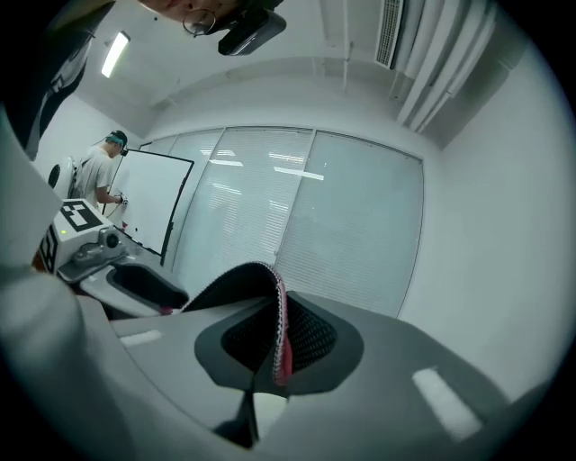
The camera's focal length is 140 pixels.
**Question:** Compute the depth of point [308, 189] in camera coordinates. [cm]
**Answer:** 107.3

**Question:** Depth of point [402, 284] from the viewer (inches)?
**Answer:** 31.6

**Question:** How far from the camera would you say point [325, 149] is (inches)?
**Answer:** 43.4

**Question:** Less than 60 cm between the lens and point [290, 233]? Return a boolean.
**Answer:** false

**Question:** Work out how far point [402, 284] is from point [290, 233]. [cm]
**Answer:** 97.9

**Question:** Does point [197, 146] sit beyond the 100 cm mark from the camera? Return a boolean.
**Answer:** true

